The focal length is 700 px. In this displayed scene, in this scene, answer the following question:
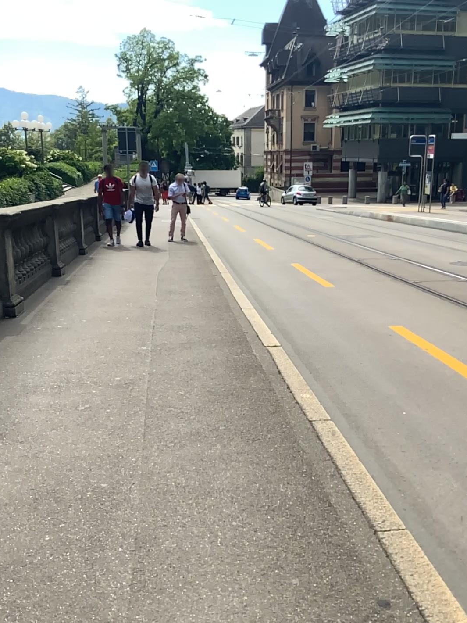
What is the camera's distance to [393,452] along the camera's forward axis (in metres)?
4.04

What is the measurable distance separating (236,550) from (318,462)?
1018 mm

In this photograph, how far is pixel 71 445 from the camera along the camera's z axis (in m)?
3.86

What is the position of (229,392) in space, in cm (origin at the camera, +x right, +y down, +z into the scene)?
(-3, 57, 483)

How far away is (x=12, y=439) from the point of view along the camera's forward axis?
13.1ft

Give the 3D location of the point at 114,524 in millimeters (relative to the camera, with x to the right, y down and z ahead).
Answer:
(-504, 905, 2959)

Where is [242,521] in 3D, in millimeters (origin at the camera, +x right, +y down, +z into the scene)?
(40, 908, 2999)

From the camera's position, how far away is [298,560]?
2.68m

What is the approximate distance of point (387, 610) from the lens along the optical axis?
7.76 ft

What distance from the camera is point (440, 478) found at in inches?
145

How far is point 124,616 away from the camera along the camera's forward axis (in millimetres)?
2332

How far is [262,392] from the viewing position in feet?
15.9

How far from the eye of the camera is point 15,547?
2770mm
